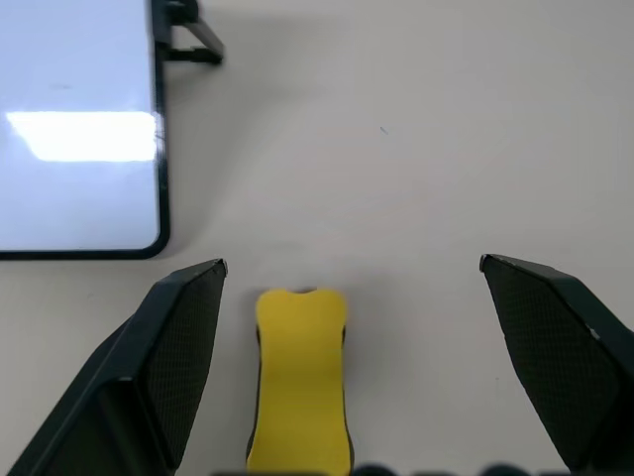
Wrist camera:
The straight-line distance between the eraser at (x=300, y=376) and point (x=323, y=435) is 2.2 cm.
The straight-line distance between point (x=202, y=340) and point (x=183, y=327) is 1.2 cm.
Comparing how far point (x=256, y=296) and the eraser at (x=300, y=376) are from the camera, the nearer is the eraser at (x=300, y=376).
